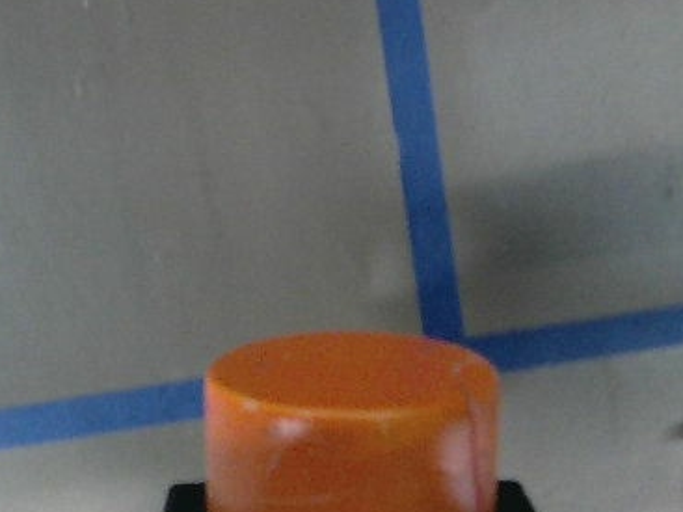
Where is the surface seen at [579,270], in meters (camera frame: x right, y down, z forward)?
(0.058, 0.004, 0.215)

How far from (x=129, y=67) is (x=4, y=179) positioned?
0.132 ft

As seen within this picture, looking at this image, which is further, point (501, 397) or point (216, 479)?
point (501, 397)

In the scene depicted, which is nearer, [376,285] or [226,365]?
[226,365]

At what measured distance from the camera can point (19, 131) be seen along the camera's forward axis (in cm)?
19.9

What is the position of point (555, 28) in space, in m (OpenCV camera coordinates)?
(0.050, -0.054, 0.204)

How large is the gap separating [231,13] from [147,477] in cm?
11.6

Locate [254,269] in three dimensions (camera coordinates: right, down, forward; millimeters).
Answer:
(-21, 3, 209)

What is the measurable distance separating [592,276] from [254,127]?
0.09 m

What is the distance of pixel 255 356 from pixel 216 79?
0.08 metres

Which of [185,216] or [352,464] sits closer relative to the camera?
[352,464]

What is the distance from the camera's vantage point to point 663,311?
0.22 meters

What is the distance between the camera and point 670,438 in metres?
0.23

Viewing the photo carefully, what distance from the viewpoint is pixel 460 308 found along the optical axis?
0.21 metres

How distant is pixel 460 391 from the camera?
137 millimetres

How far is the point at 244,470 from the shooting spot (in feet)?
0.44

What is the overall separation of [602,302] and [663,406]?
32mm

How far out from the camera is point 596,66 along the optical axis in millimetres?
206

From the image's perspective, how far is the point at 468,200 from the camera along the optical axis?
21.0 cm

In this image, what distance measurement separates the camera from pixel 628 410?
0.731ft
